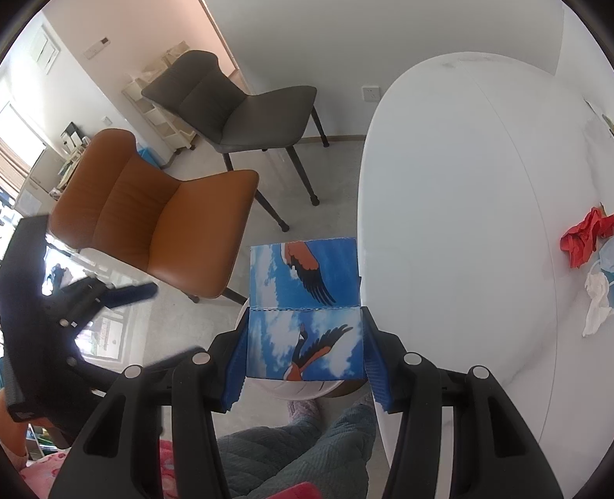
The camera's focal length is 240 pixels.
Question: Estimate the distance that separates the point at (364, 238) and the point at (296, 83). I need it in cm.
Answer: Approximately 113 cm

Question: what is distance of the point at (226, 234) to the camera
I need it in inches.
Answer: Approximately 26 in

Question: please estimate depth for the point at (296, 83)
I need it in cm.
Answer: Approximately 100 cm

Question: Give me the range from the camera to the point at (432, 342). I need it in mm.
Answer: Approximately 181 mm

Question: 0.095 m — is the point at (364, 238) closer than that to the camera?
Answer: No

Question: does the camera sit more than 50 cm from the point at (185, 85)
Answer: Yes

